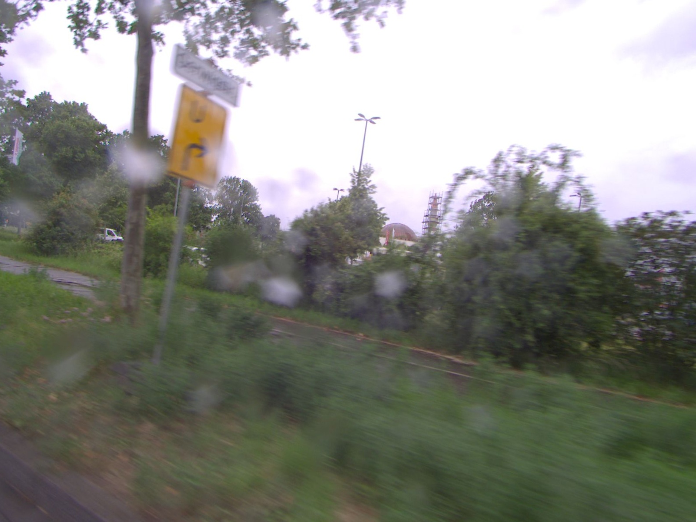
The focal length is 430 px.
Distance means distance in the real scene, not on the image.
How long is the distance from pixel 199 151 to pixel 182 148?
18cm

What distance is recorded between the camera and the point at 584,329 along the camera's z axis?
8615 millimetres

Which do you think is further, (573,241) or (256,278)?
(256,278)

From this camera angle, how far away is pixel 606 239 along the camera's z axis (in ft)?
25.9

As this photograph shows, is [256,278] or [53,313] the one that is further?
[256,278]

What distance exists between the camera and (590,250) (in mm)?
7814

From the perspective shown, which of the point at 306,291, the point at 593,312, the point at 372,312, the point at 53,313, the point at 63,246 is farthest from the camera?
the point at 63,246

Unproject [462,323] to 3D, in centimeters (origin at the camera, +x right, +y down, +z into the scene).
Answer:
(247, 130, 934)

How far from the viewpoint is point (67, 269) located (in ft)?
55.1

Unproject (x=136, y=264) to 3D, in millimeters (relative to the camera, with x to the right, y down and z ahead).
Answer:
(-2716, 40, 5419)

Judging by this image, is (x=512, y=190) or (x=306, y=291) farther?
(x=306, y=291)

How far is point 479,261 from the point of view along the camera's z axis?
8.74 meters

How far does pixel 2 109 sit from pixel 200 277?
1041 cm

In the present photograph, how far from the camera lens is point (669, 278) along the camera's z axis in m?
8.40

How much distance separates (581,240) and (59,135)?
7217 cm

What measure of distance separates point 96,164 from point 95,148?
119 inches

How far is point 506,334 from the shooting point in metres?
7.90

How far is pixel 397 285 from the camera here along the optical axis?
1127cm

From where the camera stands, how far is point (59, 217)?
2092cm

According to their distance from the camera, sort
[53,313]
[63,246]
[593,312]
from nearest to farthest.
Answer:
[53,313] < [593,312] < [63,246]

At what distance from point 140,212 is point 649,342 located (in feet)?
35.5

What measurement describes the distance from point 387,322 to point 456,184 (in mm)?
4351

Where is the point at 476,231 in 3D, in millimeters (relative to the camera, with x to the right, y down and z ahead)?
(2716, -597, 9199)
